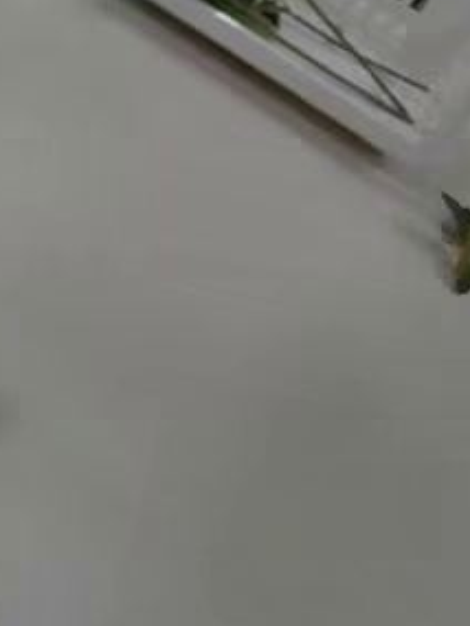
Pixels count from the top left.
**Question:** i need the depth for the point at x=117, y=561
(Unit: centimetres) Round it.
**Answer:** It's roughly 40 cm from the lens.

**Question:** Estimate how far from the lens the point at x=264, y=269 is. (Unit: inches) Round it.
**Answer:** It's 24 in away.

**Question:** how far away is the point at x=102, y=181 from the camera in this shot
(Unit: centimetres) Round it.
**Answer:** It's 58 cm away.

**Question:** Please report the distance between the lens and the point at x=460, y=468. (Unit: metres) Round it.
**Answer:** Close to 0.57 m.

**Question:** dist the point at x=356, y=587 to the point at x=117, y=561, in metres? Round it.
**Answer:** Somewhere around 0.14 m.

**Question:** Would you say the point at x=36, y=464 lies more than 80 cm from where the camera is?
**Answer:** no

